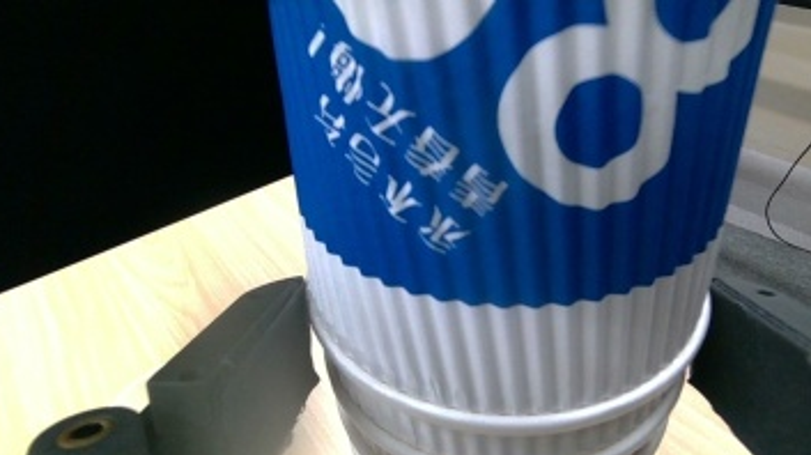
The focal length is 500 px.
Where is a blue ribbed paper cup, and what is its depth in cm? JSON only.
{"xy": [515, 129], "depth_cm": 4.4}
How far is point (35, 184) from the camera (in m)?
0.581
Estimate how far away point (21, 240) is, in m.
0.601
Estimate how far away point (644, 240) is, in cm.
5.2
